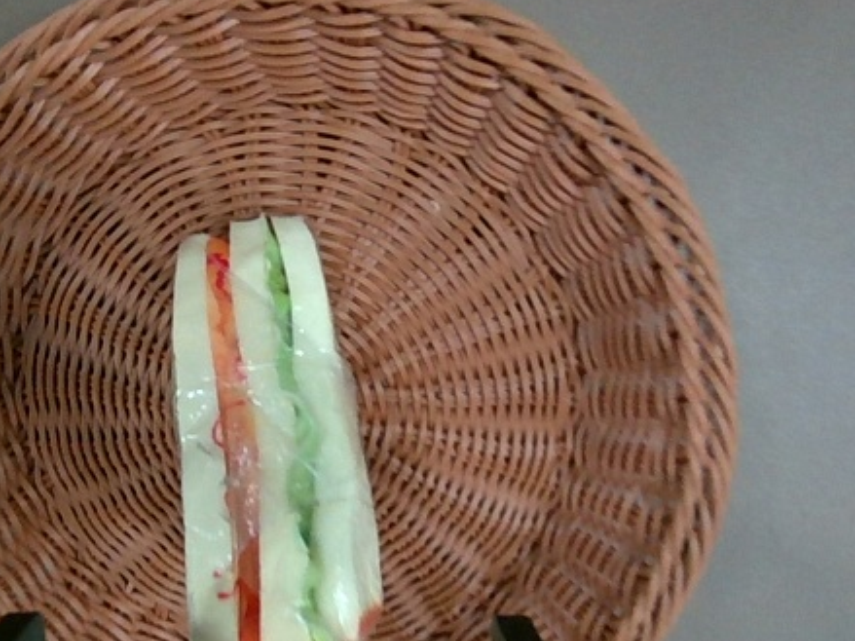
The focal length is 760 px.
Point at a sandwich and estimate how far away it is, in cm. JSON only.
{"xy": [283, 558], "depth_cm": 19.1}
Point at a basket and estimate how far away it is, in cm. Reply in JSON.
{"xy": [522, 277], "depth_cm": 27.1}
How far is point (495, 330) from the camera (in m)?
0.273
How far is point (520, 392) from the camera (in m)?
0.277
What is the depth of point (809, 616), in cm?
30.4
